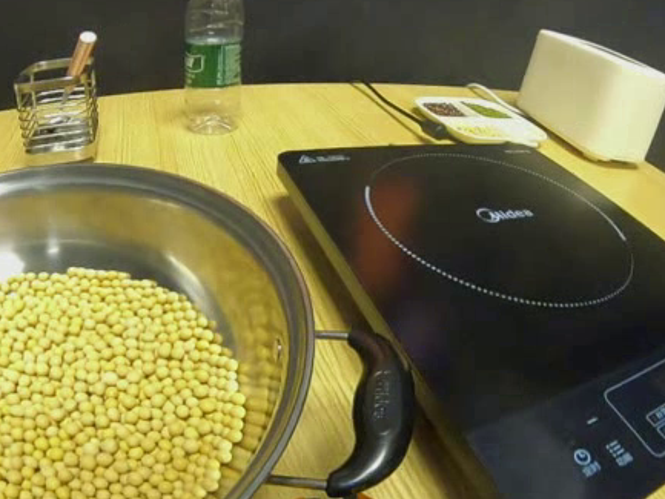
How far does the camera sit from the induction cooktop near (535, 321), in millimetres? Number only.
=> 239
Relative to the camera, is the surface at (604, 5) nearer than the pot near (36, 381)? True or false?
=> False.
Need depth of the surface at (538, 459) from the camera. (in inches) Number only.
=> 6.6
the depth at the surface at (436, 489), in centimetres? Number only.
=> 20.1
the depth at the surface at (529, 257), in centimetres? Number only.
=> 28.6
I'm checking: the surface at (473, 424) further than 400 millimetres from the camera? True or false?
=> False.
